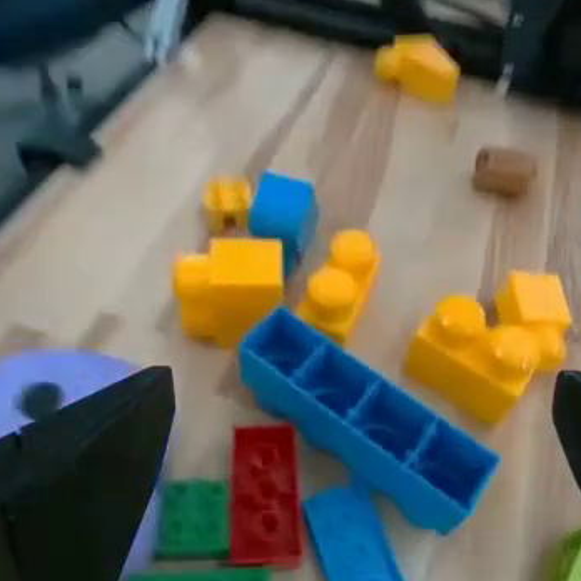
**If the small blue brick at [354, 551] and the green brick at [194, 521] traded places, would the small blue brick at [354, 551] then be on the left or right of the green brick at [194, 521] in the photo?**
Left.

**If the gripper were directly over the green brick at [194, 521] but should be over the small blue brick at [354, 551], which way should it shift to correct the error, left or right?**
Right.

